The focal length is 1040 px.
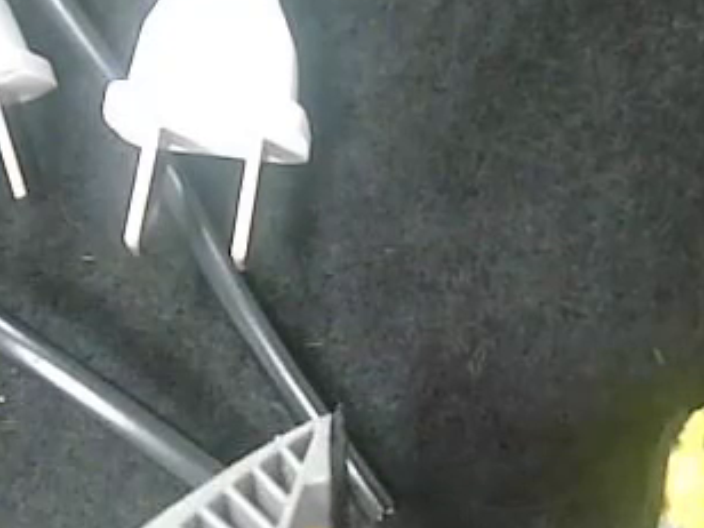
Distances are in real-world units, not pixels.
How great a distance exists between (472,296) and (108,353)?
1.97 inches

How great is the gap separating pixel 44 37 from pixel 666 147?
0.272 ft

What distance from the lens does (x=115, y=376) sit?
14.3 cm

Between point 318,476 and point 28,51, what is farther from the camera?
point 28,51

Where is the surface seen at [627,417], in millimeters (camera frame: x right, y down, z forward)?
(34, 19, 124)

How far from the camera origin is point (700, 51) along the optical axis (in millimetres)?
124

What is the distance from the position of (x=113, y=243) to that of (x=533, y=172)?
0.188ft

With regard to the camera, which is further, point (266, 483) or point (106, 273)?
point (106, 273)

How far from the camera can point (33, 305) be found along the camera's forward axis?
0.147 m

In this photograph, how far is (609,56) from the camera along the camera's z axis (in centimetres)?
12.7

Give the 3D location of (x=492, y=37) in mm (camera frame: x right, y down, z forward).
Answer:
(18, -29, 131)

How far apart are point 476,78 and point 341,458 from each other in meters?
0.050

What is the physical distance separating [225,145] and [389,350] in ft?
0.107

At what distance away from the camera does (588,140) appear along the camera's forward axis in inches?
5.00

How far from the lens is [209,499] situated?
0.107 meters

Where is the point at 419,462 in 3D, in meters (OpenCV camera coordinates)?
(0.009, 0.025, 0.131)

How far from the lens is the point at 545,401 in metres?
0.127

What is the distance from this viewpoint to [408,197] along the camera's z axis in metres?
0.133

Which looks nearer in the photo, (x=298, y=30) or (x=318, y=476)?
(x=318, y=476)

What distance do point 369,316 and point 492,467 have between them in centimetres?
2.5

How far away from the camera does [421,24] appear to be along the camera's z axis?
0.438 ft
